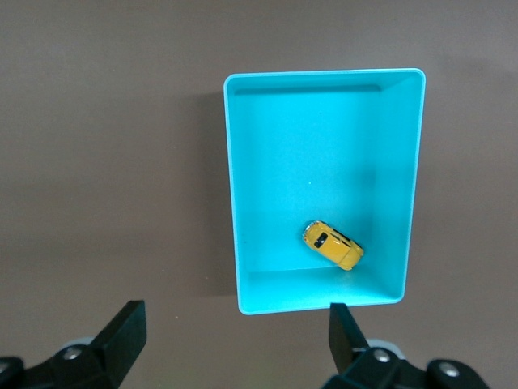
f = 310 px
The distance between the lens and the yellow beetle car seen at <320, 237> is 19.3 inches.
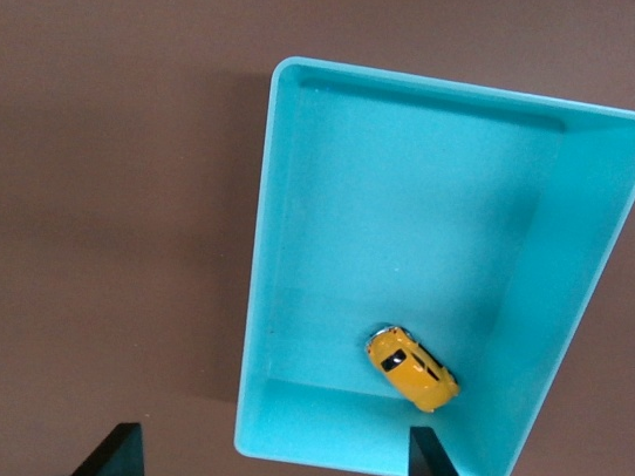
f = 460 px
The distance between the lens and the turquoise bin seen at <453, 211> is 15.8 inches.
